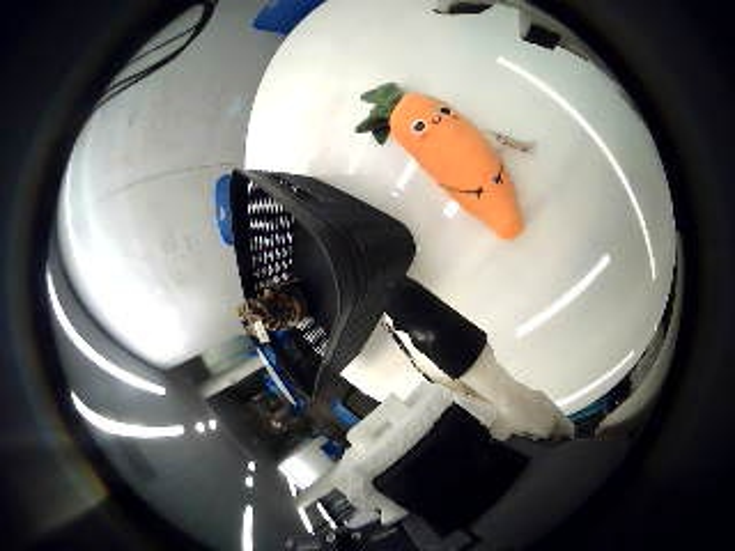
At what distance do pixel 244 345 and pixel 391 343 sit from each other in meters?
6.18

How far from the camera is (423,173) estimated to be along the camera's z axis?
168 millimetres

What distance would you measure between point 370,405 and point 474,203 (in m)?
2.69

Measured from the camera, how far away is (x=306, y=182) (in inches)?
8.35

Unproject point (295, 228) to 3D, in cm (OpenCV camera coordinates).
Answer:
(-15.3, -9.8, 36.6)

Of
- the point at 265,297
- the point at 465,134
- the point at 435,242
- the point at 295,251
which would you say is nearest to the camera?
the point at 465,134

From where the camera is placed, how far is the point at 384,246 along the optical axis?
0.478 ft

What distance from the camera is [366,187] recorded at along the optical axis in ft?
0.73

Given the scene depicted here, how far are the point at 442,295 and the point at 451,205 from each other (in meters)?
0.10

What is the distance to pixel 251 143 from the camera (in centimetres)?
43.3

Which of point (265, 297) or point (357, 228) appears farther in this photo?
point (265, 297)

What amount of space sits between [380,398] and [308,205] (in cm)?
44.8

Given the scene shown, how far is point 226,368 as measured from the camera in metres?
4.17

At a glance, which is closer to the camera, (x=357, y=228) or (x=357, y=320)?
(x=357, y=228)

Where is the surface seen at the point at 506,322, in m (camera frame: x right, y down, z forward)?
(0.159, 0.056, 0.155)

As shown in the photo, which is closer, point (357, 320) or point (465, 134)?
point (465, 134)

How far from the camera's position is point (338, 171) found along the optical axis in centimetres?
24.3

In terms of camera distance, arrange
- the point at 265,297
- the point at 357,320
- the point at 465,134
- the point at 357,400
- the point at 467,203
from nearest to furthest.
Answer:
1. the point at 465,134
2. the point at 467,203
3. the point at 357,320
4. the point at 265,297
5. the point at 357,400

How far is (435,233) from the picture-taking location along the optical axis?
0.18 metres

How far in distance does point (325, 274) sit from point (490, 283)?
0.28 meters

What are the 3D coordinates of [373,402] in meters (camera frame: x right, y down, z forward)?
(0.125, 1.749, 1.974)

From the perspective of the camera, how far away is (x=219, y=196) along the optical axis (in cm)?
78.9

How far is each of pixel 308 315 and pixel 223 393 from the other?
8496mm
